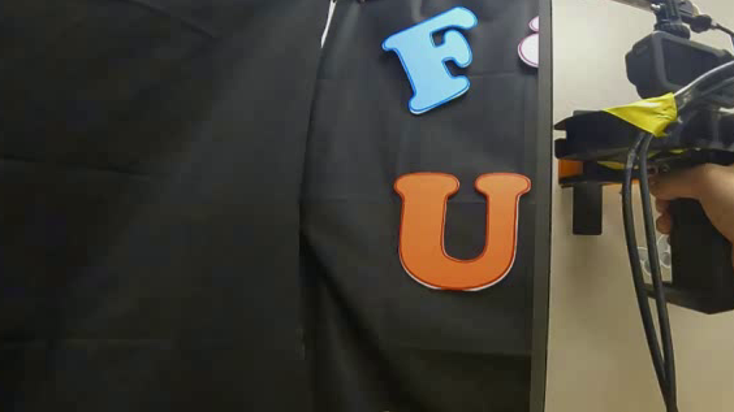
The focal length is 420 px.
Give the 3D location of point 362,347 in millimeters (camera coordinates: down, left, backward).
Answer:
(369, 27, -930)

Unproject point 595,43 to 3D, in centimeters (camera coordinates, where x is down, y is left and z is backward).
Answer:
(-22.4, -24.4, -39.8)

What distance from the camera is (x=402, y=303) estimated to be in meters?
0.878

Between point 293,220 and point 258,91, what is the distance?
1.113 feet

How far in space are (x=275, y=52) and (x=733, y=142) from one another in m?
0.950

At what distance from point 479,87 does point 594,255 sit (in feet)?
2.108

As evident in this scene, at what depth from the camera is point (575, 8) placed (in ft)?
1.364

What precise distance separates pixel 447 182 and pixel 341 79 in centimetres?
42.2

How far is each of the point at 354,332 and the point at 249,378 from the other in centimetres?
28.2

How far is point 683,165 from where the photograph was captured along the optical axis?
20.5 centimetres

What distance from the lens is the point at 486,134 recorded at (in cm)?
86.0

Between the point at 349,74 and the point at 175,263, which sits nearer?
the point at 175,263

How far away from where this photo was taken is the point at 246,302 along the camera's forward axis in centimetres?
85.8

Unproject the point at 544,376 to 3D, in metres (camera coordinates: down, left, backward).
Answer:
(0.201, -0.172, -0.366)

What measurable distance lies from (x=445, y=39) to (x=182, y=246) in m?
0.789

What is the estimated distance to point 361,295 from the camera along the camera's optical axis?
92.0 cm

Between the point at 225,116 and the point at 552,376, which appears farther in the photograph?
the point at 225,116

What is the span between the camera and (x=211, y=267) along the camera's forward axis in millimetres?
820

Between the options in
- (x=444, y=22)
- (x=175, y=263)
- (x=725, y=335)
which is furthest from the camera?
(x=444, y=22)

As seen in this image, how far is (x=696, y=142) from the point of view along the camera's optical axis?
7.23 inches

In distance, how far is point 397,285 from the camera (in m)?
0.889

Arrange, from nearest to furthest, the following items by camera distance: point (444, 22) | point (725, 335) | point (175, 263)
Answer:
1. point (725, 335)
2. point (175, 263)
3. point (444, 22)
